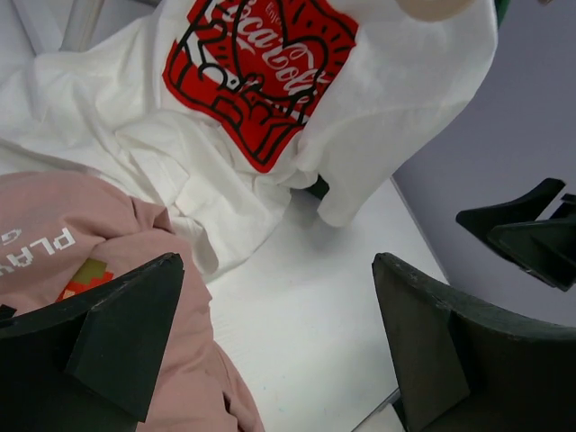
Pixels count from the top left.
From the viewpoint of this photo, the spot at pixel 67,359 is 7 centimeters away.
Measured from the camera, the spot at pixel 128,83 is 43 centimeters away.
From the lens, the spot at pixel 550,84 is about 62 centimeters away.
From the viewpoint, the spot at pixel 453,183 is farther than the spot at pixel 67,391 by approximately 69 centimeters.
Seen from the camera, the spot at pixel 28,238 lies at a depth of 24 centimeters.
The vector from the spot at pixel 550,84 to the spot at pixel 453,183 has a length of 24 centimeters.
